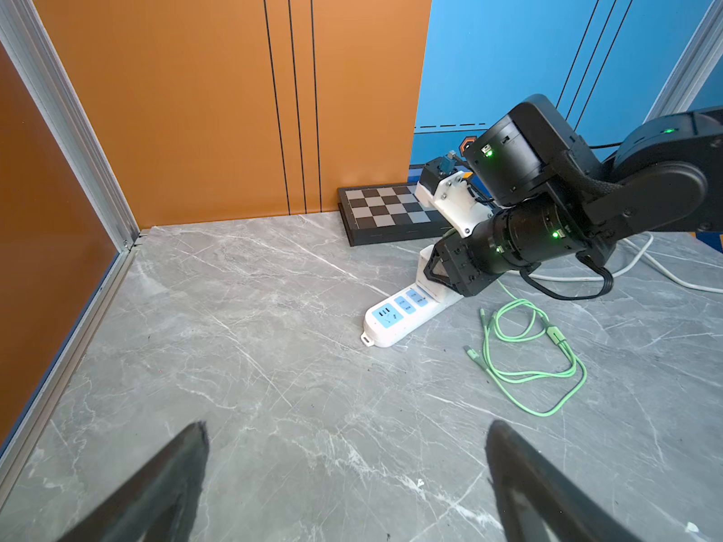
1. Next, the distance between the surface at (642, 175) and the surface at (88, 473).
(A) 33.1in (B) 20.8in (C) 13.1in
(B)
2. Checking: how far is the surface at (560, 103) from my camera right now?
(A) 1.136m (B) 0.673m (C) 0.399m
(B)
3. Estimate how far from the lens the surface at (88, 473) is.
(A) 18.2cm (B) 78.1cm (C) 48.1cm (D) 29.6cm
(D)
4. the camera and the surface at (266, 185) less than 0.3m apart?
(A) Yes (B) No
(B)
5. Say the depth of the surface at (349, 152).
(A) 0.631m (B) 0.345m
(A)
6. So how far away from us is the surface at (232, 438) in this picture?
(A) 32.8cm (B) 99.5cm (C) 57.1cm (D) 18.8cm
(A)
